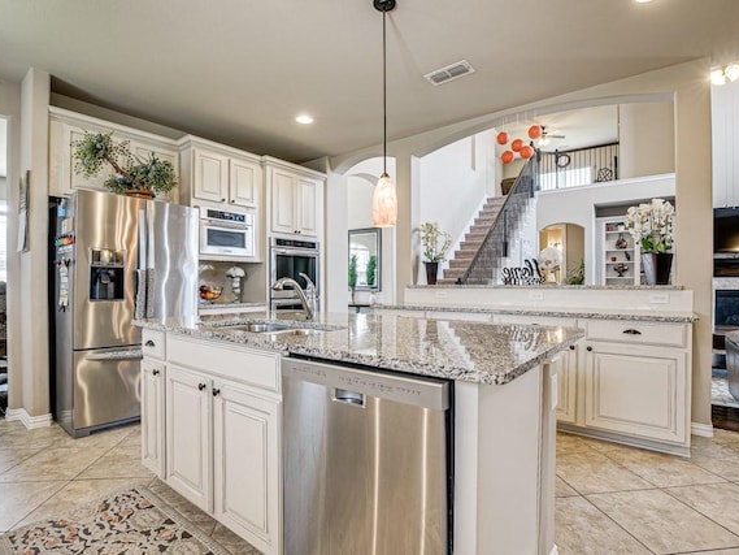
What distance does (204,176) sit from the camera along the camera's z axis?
400 cm

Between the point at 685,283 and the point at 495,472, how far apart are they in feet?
8.88

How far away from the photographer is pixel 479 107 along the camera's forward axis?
3.83 metres

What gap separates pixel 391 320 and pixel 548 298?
6.34ft

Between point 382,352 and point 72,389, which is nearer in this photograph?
point 382,352

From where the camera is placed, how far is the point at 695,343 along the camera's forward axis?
300cm

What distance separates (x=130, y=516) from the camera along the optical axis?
1.99m

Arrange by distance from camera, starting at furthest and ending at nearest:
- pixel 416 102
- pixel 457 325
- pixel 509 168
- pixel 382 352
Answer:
pixel 509 168 > pixel 416 102 > pixel 457 325 > pixel 382 352

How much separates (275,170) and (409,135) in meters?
1.53

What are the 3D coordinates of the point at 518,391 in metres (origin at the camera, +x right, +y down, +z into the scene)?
(0.48, 0.37, 1.35)

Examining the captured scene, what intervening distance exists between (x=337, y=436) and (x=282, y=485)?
14.6 inches

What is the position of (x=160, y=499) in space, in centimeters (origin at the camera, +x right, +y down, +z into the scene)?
(-109, 115, 214)

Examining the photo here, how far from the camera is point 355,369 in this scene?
129 centimetres

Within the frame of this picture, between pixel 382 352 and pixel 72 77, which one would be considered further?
pixel 72 77

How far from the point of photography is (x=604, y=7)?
2.41m

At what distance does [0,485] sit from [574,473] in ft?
10.7

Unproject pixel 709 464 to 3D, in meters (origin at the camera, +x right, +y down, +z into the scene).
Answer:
(2.07, 1.14, 2.61)

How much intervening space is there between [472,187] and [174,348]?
281 inches

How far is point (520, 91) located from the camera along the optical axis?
11.5ft

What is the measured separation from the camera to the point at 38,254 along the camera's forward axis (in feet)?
10.2

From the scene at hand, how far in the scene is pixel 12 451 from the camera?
8.87 feet

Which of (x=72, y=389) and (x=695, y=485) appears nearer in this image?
(x=695, y=485)

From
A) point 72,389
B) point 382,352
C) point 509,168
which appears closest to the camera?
point 382,352
